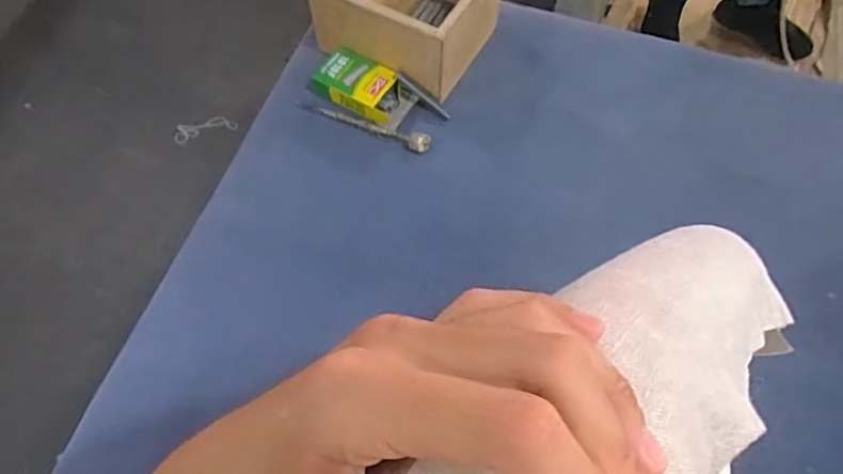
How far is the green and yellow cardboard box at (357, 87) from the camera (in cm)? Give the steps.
Endpoints: (321, 65), (409, 110)
Real size ~ 14.5 cm
Apparent size = sqrt((409 - 321)**2 + (110 - 65)**2) = 99 px
Focal length ~ 600 px
Distance = focal length * real size / apparent size = 600 * 14.5 / 99 = 87.9 cm
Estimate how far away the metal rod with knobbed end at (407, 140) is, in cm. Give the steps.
Endpoints: (300, 106), (431, 139)
Real size ~ 19.5 cm
Apparent size = sqrt((431 - 300)**2 + (139 - 106)**2) = 135 px
Distance = focal length * real size / apparent size = 600 * 19.5 / 135 = 86.7 cm
